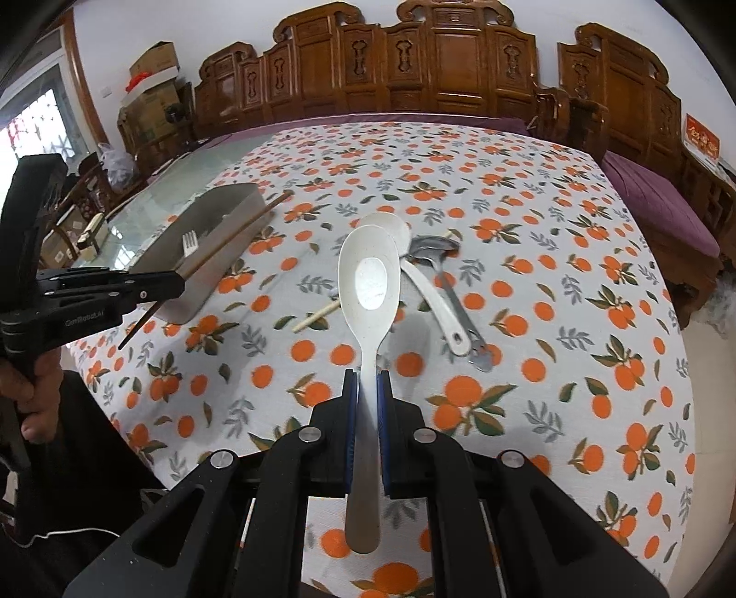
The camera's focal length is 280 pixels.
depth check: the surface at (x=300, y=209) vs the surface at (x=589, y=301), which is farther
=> The surface at (x=300, y=209).
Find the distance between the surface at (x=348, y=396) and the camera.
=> 10.3 centimeters.
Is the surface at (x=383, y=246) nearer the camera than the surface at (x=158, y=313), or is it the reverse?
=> The surface at (x=383, y=246).
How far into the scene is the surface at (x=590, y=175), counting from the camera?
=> 37.5 centimeters.
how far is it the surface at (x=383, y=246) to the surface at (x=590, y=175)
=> 53.4 centimeters.
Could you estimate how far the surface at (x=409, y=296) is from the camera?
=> 25.0 centimeters.
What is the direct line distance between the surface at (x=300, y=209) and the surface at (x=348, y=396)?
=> 33.3 centimeters.
